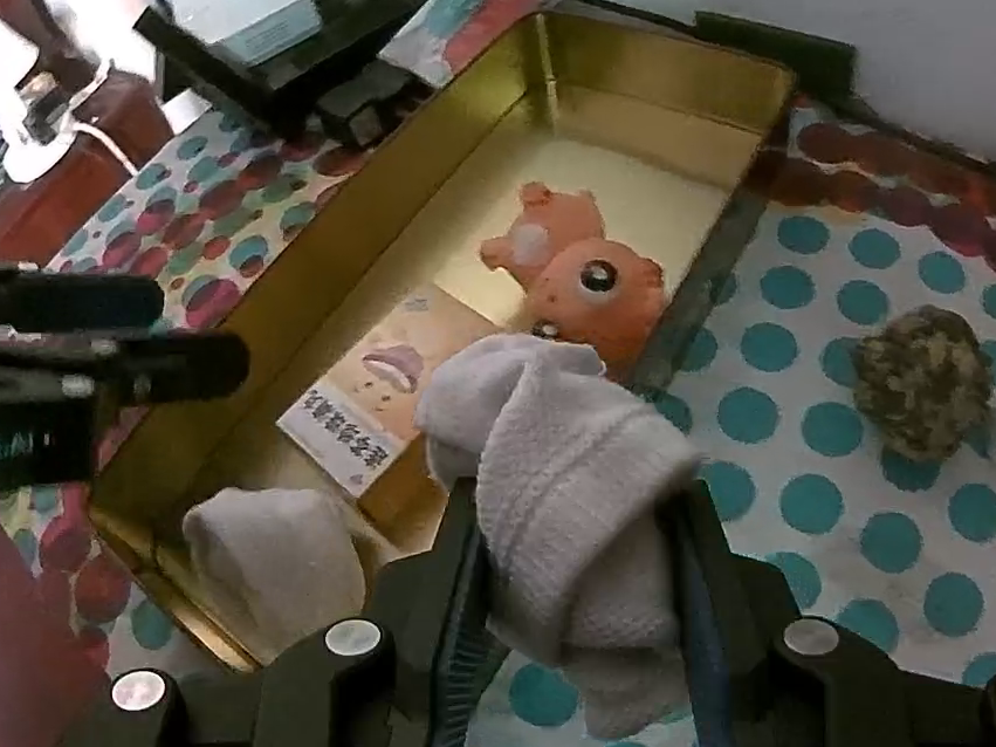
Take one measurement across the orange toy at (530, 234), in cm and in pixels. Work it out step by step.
Actual size ≈ 5.1 cm
Endpoints: (487, 266), (589, 192)
Size in pixels = √((589 − 487)² + (266 − 192)²) = 126 px
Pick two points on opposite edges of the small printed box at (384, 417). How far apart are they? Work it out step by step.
Actual size ≈ 8.2 cm
Endpoints: (328, 474), (485, 318)
Size in pixels = √((485 − 328)² + (474 − 318)²) = 221 px
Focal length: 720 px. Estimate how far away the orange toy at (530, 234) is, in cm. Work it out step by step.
Distance from the camera = focal length × actual size ÷ size in pixels = 720 × 5.1 ÷ 126 = 29.1 cm
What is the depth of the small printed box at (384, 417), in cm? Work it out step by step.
Distance from the camera = focal length × actual size ÷ size in pixels = 720 × 8.2 ÷ 221 = 26.7 cm
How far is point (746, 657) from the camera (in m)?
0.075
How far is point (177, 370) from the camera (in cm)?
16.3
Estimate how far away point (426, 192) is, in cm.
35.2
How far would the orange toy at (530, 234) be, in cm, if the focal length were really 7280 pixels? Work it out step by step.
Distance from the camera = focal length × actual size ÷ size in pixels = 7280 × 5.1 ÷ 126 = 294.7 cm
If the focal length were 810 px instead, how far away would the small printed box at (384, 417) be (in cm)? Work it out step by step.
Distance from the camera = focal length × actual size ÷ size in pixels = 810 × 8.2 ÷ 221 = 30.1 cm
